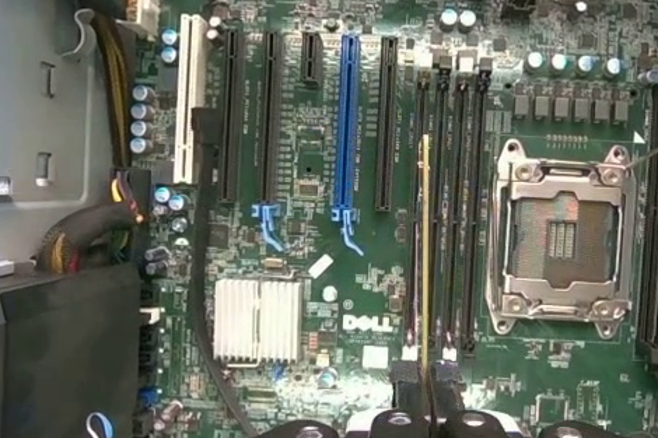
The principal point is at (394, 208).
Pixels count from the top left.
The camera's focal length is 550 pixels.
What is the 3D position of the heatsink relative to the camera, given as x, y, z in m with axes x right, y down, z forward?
(-0.071, 0.059, 0.291)
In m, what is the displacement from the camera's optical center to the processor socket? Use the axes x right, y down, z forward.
(0.088, 0.013, 0.291)
